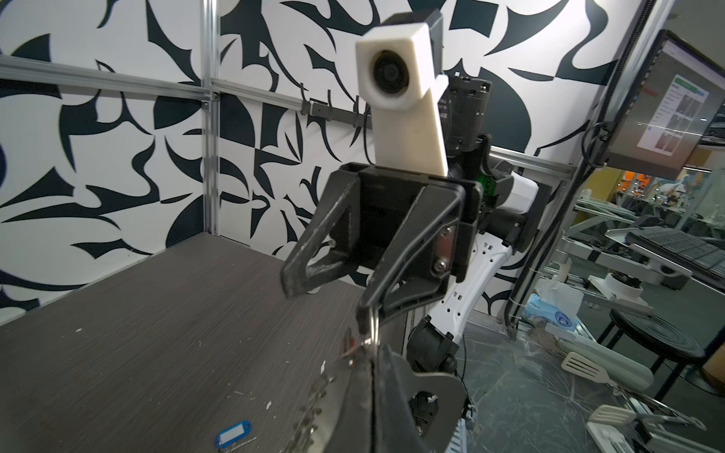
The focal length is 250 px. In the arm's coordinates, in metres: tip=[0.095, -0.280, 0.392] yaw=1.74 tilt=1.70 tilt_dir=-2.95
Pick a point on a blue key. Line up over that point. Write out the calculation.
Blue key: pixel (233, 433)
Going straight down, the gripper lands at: (369, 363)
Gap right in the picture ~ -0.137 m
Gap up in the picture ~ 0.192 m (as if seen from straight overhead; perspective puts the point's pixel below the landing spot)
Picture right, in the arm's axes = (cos(yaw), sin(yaw)) = (cos(1.74), sin(1.74)) = (-0.168, 0.986)
Picture up, in the arm's axes = (-sin(yaw), cos(yaw)) = (-0.986, -0.168)
Move = gap right * picture right + gap up * picture up = -0.137 * (-0.168, 0.986) + 0.192 * (-0.986, -0.168) = (-0.166, -0.167) m
New position = tip + move = (0.095, -0.280) + (-0.166, -0.167) = (-0.071, -0.447) m
Distance to move = sqrt((-0.166)**2 + (-0.167)**2) = 0.235 m
Lined up before the move (within 0.02 m)? 0.235 >= 0.02, so no
